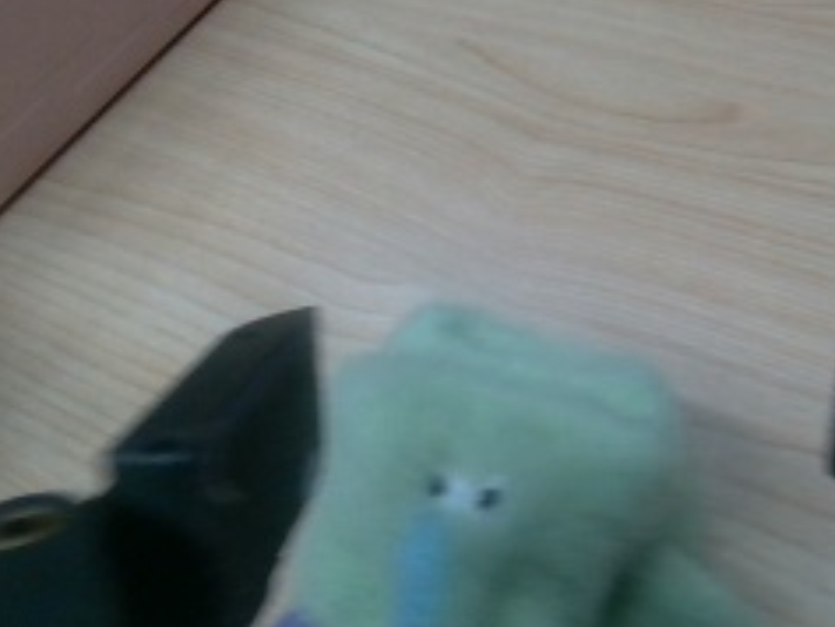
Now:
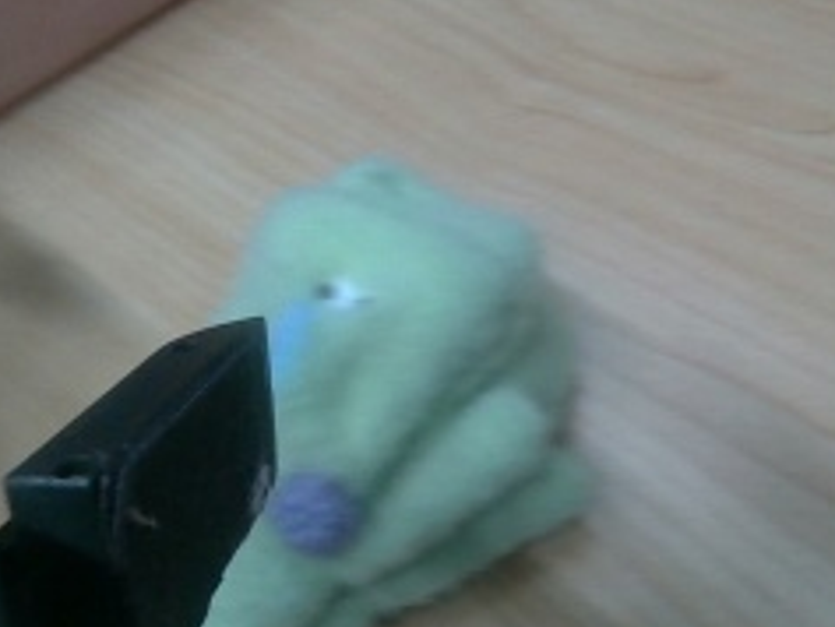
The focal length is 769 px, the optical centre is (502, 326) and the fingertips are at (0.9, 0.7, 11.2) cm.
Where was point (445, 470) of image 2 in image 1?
out of view
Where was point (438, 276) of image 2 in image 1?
[580, 459]
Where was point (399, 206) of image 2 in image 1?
[490, 362]
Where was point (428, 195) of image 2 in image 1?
[509, 336]
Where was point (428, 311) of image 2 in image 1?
[579, 504]
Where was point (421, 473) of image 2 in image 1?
out of view
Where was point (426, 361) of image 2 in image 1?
[590, 561]
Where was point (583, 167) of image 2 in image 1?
[622, 240]
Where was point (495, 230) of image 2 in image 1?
[622, 386]
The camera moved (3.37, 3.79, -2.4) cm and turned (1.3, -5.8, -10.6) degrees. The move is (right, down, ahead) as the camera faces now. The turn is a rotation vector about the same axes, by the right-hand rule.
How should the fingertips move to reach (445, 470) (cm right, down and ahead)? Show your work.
In image 1: out of view, so can't triangulate
Depth ≈ 14.7 cm
Right of the camera = (x − centre x) × depth / focal length = (445 − 502) × 14.7 / 769 = -1.1 cm
Down from the camera = (y − centre y) × depth / focal length = (470 − 326) × 14.7 / 769 = 2.8 cm
From the fingertips = (right, down, depth) − fingertips = (-1.1, 2.8, 14.7) − (0.9, 0.7, 11.2) = (-2.0, 2.1, 3.5) cm
Between the fingers? no
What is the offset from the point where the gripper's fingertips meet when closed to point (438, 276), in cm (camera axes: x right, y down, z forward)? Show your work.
In image 1: (580, 459)
Lens distortion: small
Corrected for the turn = (580, 459) rotated by (-1.3, 5.8, 10.6) degrees = (632, 499)
Parallax in y = 499 − 276 = 223 px
Pixels from centre = 499 − 326 = 173 px
Depth = (focal length × move down − pixels from centre × move ahead) / parallax = (769 × 3.79 − 173 × (-2.4)) / 223 = (2914.51 − (-415.2)) / 223 = 3329.71 / 223 = 14.9 cm
Right of the camera = (x − centre x) × depth / focal length = (438 − 502) × 14.9 / 769 = -1.2 cm
Down from the camera = (y − centre y) × depth / focal length = (276 − 326) × 14.9 / 769 = -1.0 cm
From the fingertips = (right, down, depth) − fingertips = (-1.2, -1.0, 14.9) − (0.9, 0.7, 11.2) = (-2.1, -1.7, 3.7) cm
Between the fingers? no
